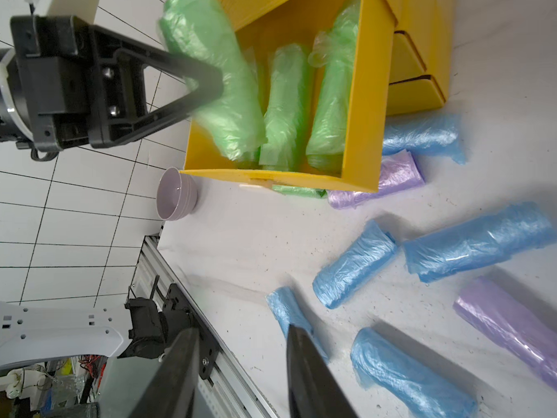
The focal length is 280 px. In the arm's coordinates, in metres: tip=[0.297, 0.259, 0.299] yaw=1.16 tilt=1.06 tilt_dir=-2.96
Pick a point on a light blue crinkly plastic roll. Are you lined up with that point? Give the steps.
Light blue crinkly plastic roll: pixel (481, 242)
Spot straight below the gripper: (437, 313)
Error right in the image ≈ 0.051 m
Error up in the image ≈ 0.057 m
Image right, in the arm's axes = (cos(yaw), sin(yaw)) = (cos(1.16), sin(1.16)) = (0.399, 0.917)
Image up, in the arm's axes = (-sin(yaw), cos(yaw)) = (-0.917, 0.399)
Move = error right × image right + error up × image up = 0.051 × (0.399, 0.917) + 0.057 × (-0.917, 0.399) = (-0.032, 0.070) m
Target = tip + move = (0.297, 0.259) + (-0.032, 0.070) = (0.265, 0.329) m
Length of the move = √((-0.032)² + 0.070²) = 0.077 m
Lined up (within 0.02 m)? 0.077 ≥ 0.02, so no
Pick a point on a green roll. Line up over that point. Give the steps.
Green roll: pixel (194, 23)
Spot straight below the gripper: (437, 313)
Error right in the image ≈ -0.038 m
Error up in the image ≈ 0.161 m
Image right, in the arm's axes = (cos(yaw), sin(yaw)) = (cos(1.16), sin(1.16)) = (0.399, 0.917)
Image up, in the arm's axes = (-sin(yaw), cos(yaw)) = (-0.917, 0.399)
Move = error right × image right + error up × image up = -0.038 × (0.399, 0.917) + 0.161 × (-0.917, 0.399) = (-0.163, 0.029) m
Target = tip + move = (0.297, 0.259) + (-0.163, 0.029) = (0.134, 0.288) m
Length of the move = √((-0.163)² + 0.029²) = 0.166 m
Already lined up (within 0.02 m)? 0.166 ≥ 0.02, so no
